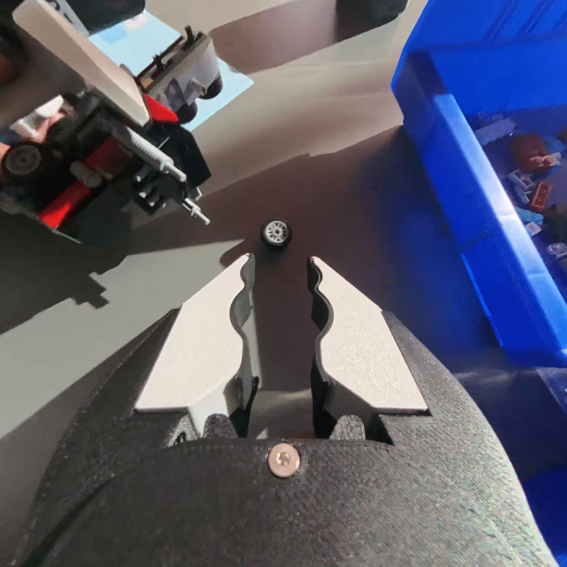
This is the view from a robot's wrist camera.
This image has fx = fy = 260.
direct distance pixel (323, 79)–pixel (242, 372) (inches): 10.4
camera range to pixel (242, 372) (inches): 2.9
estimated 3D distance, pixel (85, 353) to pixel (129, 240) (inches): 3.0
